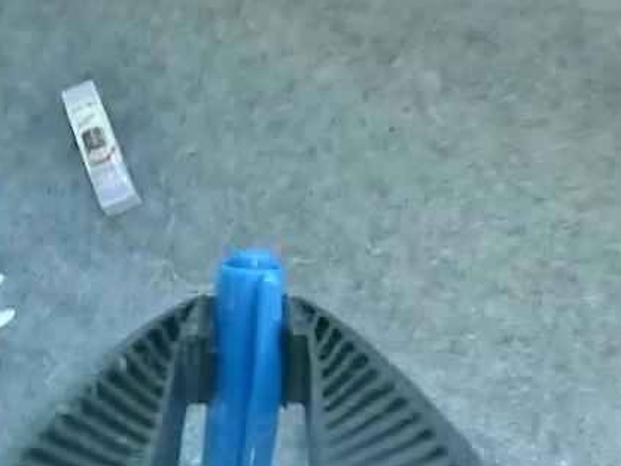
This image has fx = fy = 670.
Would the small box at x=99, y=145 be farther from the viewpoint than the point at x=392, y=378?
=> yep
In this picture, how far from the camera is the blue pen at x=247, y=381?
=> 125 millimeters
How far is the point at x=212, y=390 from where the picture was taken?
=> 126 millimeters
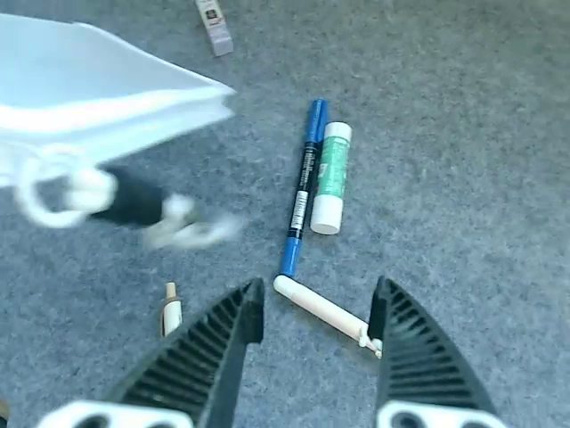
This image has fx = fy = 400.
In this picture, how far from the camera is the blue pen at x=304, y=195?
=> 281 millimeters
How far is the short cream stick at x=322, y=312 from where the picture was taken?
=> 247 millimeters
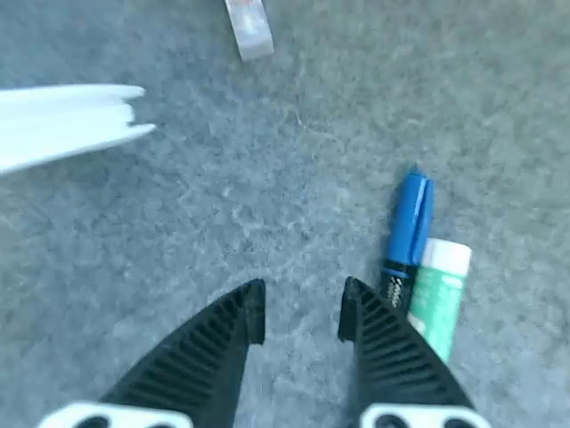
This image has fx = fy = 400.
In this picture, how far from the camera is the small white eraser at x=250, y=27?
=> 184 millimeters
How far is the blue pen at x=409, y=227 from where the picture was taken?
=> 173 millimeters
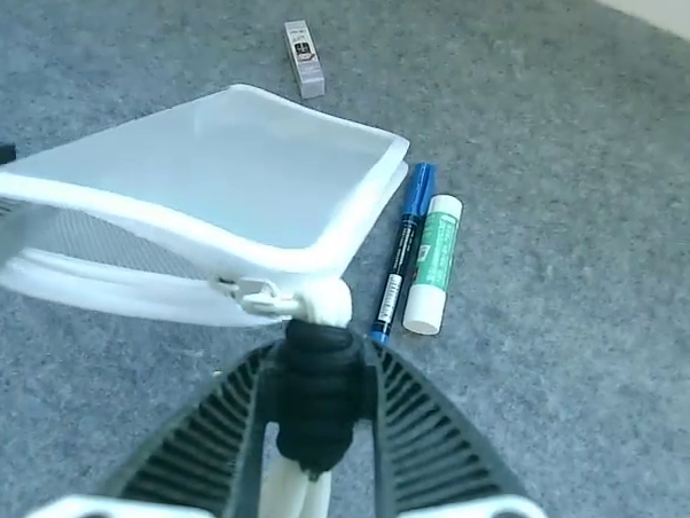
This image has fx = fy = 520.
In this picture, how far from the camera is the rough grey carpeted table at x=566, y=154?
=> 341 millimeters
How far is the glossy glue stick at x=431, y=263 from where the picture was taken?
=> 291 millimeters
